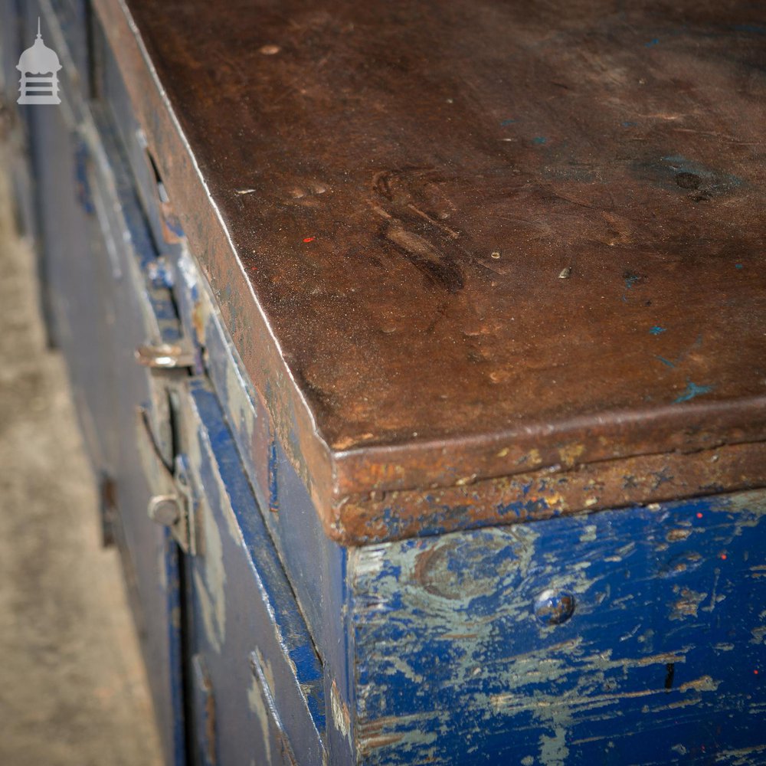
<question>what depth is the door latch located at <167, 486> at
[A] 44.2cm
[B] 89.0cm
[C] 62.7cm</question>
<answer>B</answer>
